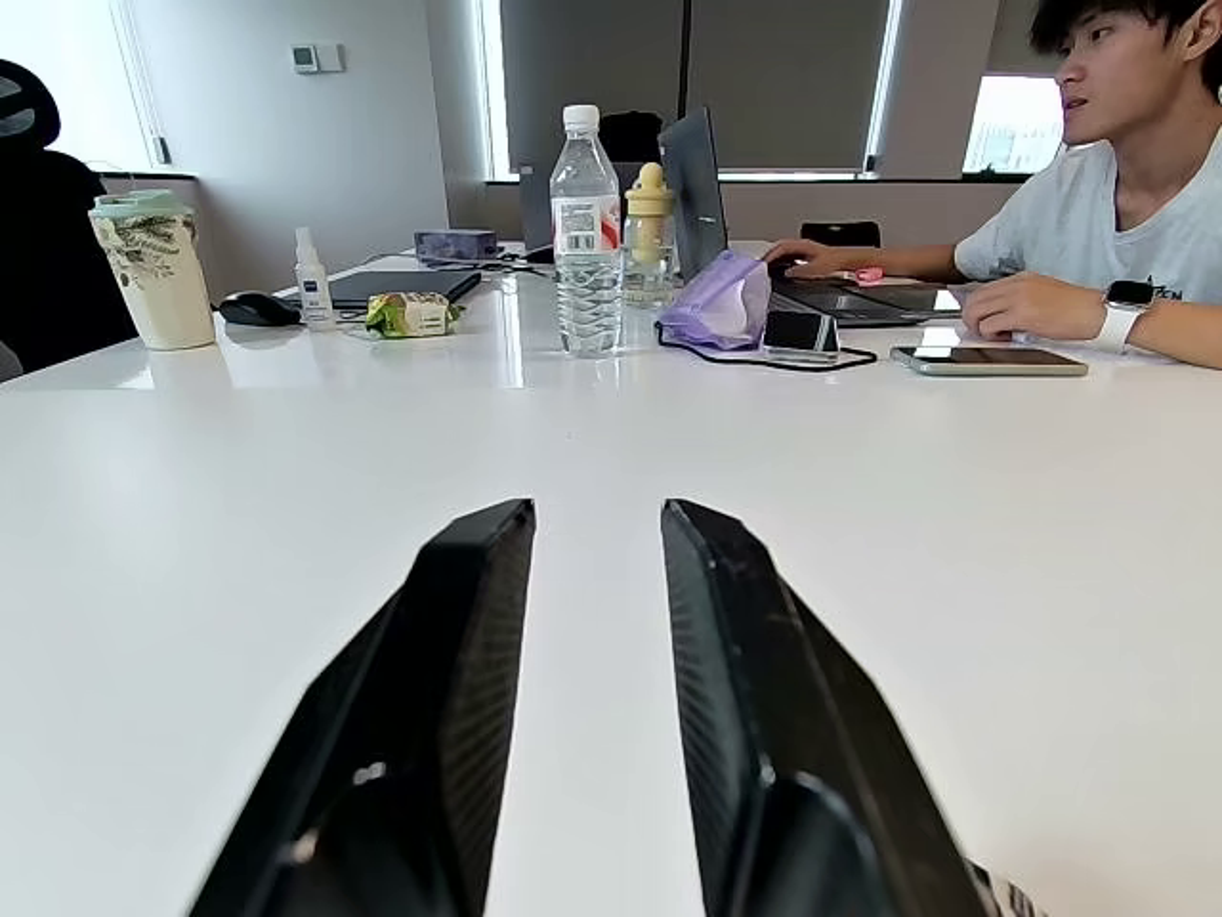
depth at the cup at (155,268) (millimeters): 569
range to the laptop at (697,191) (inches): 30.1
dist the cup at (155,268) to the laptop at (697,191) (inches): 24.5
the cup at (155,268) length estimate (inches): 6.1
